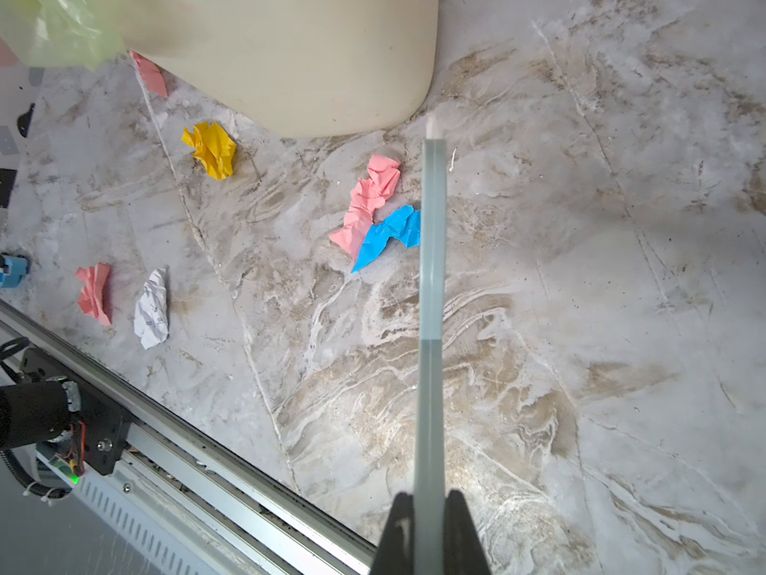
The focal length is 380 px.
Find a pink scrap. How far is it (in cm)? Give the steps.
Position in the image: (375, 189)
Edge pixels: (341, 246), (391, 159)
Size in the image = sqrt((391 - 341)**2 + (246 - 159)**2) = 100 px
Physical size ~ 8.2 cm
Depth = focal length * physical size / size in the image = 380 * 8.2 / 100 = 31.2 cm
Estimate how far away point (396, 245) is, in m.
0.33
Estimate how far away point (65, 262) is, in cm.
47.7
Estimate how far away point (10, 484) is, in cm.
48.3
